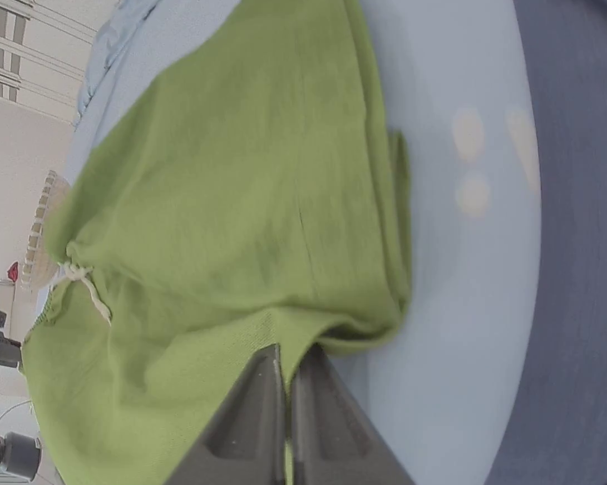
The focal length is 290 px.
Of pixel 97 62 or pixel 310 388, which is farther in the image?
pixel 97 62

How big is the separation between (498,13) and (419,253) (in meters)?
0.09

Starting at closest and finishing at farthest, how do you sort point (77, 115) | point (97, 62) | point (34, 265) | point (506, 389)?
point (506, 389) < point (34, 265) < point (97, 62) < point (77, 115)

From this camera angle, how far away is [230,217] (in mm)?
103

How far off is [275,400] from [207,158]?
0.327 ft

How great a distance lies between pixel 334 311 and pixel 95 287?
251mm

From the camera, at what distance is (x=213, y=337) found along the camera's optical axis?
4.65 inches

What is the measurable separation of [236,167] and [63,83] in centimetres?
221.5

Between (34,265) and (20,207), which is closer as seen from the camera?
(34,265)

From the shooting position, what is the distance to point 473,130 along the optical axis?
7.7 centimetres

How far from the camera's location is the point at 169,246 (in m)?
0.12

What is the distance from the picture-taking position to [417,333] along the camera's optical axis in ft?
0.27

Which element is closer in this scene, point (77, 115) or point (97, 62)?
point (97, 62)

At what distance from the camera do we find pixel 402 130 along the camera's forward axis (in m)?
0.09

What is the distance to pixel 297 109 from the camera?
9.8 centimetres

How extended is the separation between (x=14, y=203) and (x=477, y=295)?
356.8 cm

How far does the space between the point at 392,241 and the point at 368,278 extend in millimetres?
12

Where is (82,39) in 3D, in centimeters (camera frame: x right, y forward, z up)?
(-117.4, 102.0, 104.5)

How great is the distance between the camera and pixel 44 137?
178.5 cm

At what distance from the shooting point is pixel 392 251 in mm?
78

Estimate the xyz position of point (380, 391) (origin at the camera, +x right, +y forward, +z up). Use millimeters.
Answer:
(24, 86, -47)

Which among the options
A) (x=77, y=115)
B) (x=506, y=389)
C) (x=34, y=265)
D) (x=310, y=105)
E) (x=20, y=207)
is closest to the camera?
(x=506, y=389)

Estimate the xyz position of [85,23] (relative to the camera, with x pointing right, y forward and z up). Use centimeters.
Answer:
(-108.0, 92.8, 106.1)
